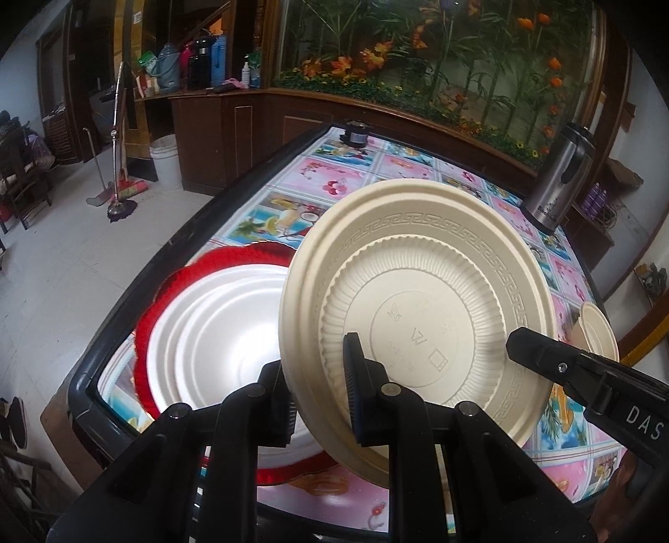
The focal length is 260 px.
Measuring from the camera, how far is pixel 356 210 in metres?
0.114

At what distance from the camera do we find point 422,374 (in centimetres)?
12.8

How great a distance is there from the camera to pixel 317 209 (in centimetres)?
37.0

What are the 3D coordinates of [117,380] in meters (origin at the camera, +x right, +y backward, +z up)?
(-0.186, -0.165, -0.098)

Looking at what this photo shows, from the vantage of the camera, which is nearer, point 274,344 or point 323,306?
point 323,306

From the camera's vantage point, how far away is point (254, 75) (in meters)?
1.116

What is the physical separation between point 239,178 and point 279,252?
0.250 meters

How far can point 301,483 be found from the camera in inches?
5.69

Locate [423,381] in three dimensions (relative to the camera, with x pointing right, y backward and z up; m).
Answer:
(0.057, -0.127, -0.060)

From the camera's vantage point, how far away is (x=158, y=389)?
12.6cm

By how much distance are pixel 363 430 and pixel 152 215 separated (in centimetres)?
184.2

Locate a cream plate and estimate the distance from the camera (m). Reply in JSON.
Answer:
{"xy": [418, 309], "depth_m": 0.142}

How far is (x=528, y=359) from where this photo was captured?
96 millimetres

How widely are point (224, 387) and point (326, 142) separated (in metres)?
0.575

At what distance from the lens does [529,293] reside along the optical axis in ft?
0.370

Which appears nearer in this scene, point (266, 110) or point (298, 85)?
point (298, 85)

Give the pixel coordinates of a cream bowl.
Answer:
(598, 329)

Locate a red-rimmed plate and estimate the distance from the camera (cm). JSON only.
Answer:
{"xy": [167, 284], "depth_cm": 19.4}

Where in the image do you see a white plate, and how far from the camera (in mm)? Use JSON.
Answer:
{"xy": [218, 334], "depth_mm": 185}

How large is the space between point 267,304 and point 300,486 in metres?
0.151
